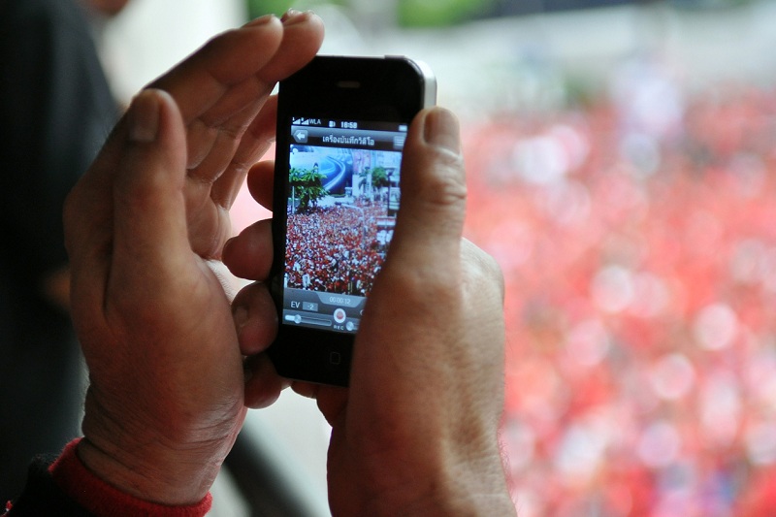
the black smartphone camera distance: 0.390 m
closest between pixel column 12, row 93 and pixel column 478, row 377: Pixel column 478, row 377
measured depth of pixel column 170, row 394: 0.356 m
